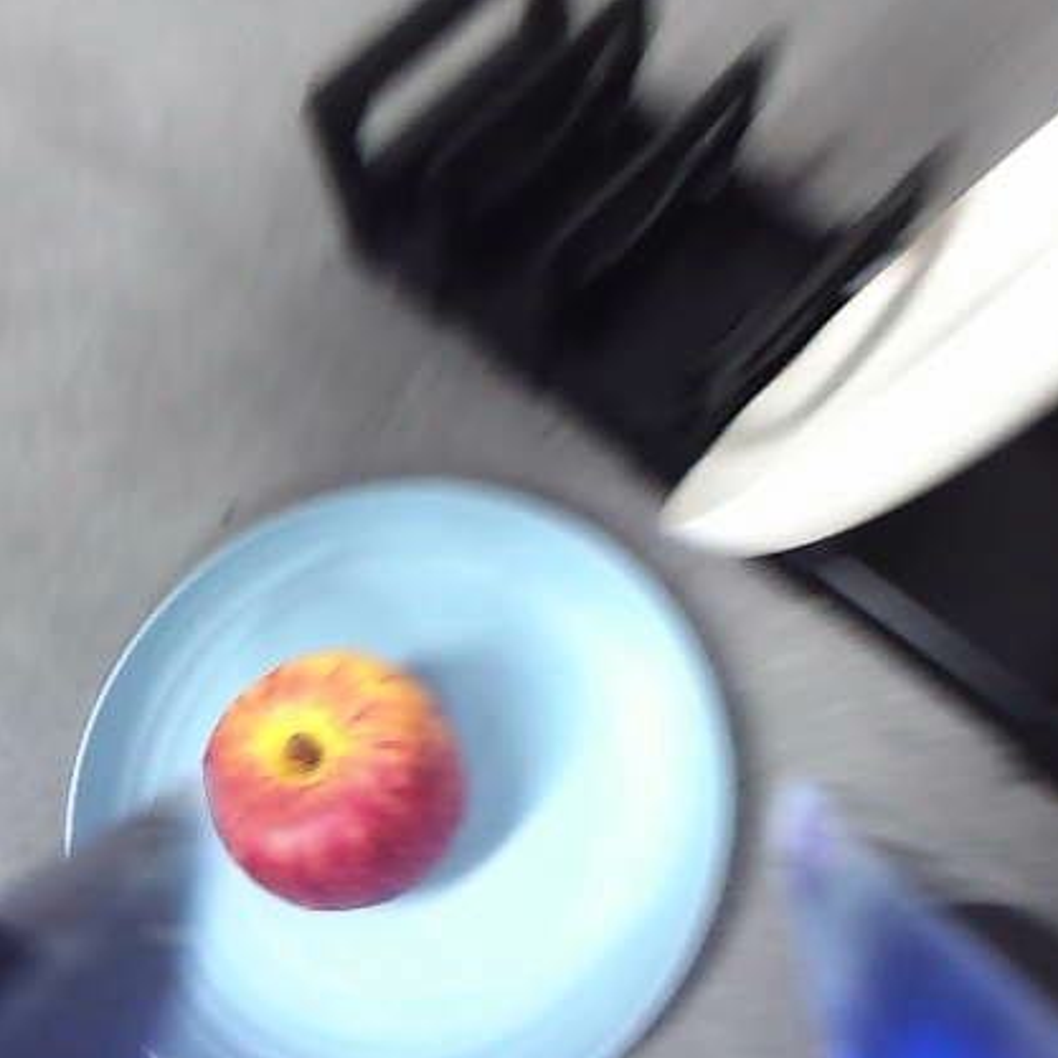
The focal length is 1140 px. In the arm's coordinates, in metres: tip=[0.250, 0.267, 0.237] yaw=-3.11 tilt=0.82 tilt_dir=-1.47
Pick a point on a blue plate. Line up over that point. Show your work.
Blue plate: at (384, 1049)
Spot straight below the gripper: (545, 1005)
Gap right in the image ≈ -0.047 m
Gap up in the image ≈ -0.012 m
Image right, in the arm's axes = (cos(yaw), sin(yaw)) = (cos(-3.11), sin(-3.11)) = (-1.000, -0.032)
Image up, in the arm's axes = (-sin(yaw), cos(yaw)) = (0.032, -1.000)
Move = gap right × image right + gap up × image up = -0.047 × (-1.000, -0.032) + (-0.012) × (0.032, -1.000) = (0.047, 0.014) m
New position = tip + move = (0.250, 0.267) + (0.047, 0.014) = (0.297, 0.281) m
Length of the move = √(0.047² + 0.014²) = 0.049 m
Already lined up (within 0.02 m)? 0.049 ≥ 0.02, so no
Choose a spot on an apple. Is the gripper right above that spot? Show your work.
Apple: at (333, 772)
Spot straight below the gripper: (545, 1005)
Gap right in the image ≈ -0.054 m
Gap up in the image ≈ 0.052 m
Image right, in the arm's axes = (cos(yaw), sin(yaw)) = (cos(-3.11), sin(-3.11)) = (-1.000, -0.032)
Image up, in the arm's axes = (-sin(yaw), cos(yaw)) = (0.032, -1.000)
Move = gap right × image right + gap up × image up = -0.054 × (-1.000, -0.032) + 0.052 × (0.032, -1.000) = (0.056, -0.050) m
New position = tip + move = (0.250, 0.267) + (0.056, -0.050) = (0.306, 0.217) m
Length of the move = √(0.056² + (-0.050)²) = 0.075 m
Lined up (within 0.02 m)? 0.075 ≥ 0.02, so no
